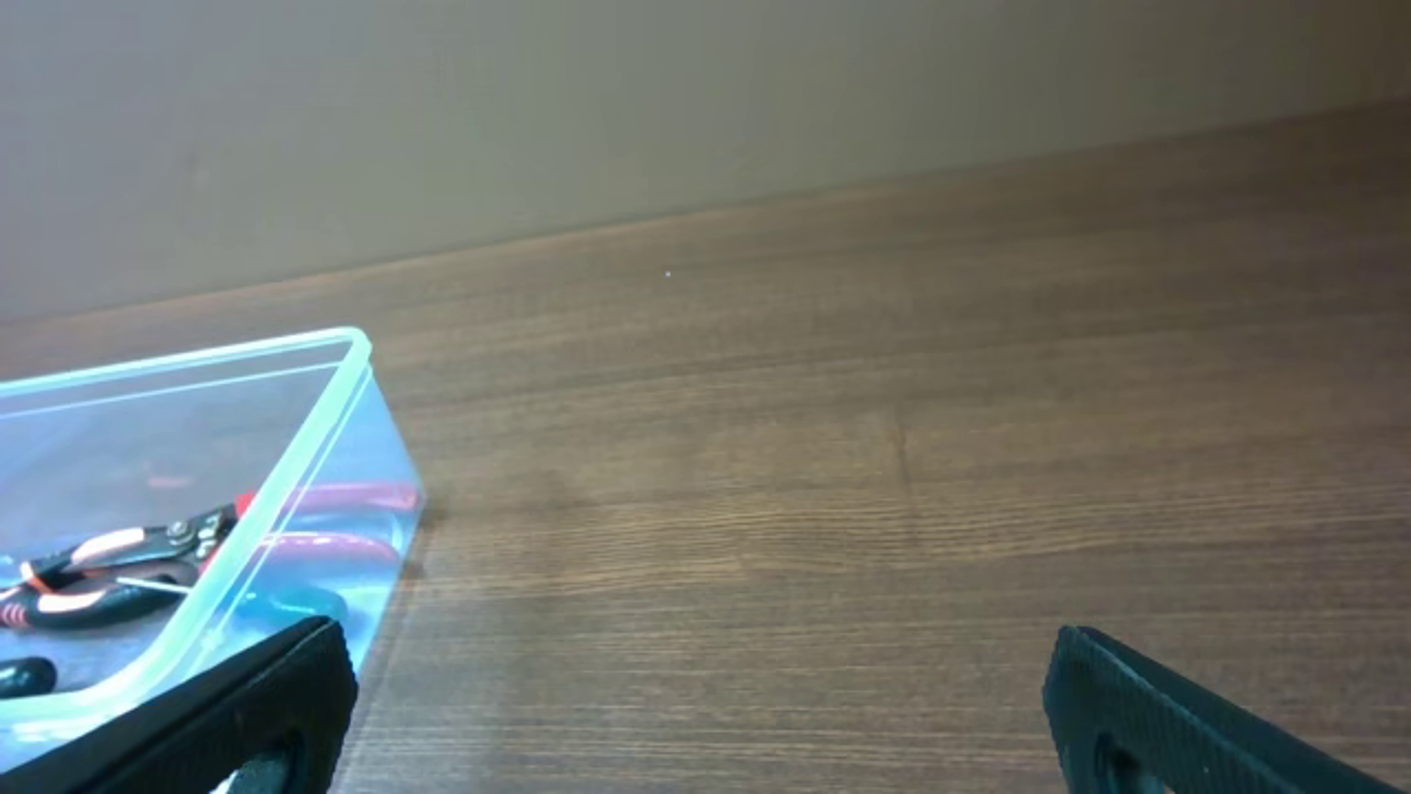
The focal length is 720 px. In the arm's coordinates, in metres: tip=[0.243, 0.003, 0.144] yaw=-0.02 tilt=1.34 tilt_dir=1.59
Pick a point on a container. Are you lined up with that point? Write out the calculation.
Container: pixel (139, 442)
Where the gripper would land if it went straight down: below the picture
Gap right in the picture ≈ -0.311 m
Gap up in the picture ≈ 0.218 m
Picture right, in the arm's axes = (cos(yaw), sin(yaw)) = (cos(-0.02), sin(-0.02)) = (1.000, -0.020)
Picture up, in the arm's axes = (-sin(yaw), cos(yaw)) = (0.020, 1.000)
Move = gap right · picture right + gap up · picture up = -0.311 · (1.000, -0.020) + 0.218 · (0.020, 1.000) = (-0.307, 0.224) m
New position = tip + move = (0.243, 0.003) + (-0.307, 0.224) = (-0.064, 0.227) m
Distance to move = √((-0.307)² + 0.224²) = 0.380 m
Lined up (within 0.02 m)? 0.380 ≥ 0.02, so no
